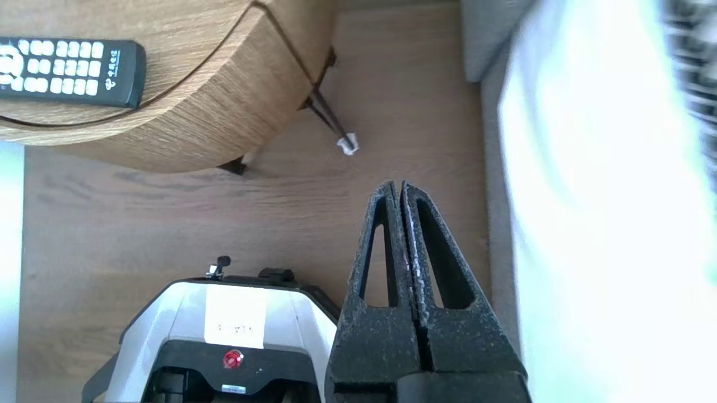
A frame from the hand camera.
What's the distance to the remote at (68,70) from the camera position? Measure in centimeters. 29.2 centimeters.
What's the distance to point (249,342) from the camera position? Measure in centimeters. 63.4 centimeters.
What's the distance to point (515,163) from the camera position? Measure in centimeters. 45.9 centimeters.
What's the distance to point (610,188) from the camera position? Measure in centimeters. 27.6 centimeters.
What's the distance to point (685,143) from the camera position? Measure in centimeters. 24.2 centimeters.
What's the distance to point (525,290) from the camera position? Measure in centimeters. 47.5 centimeters.
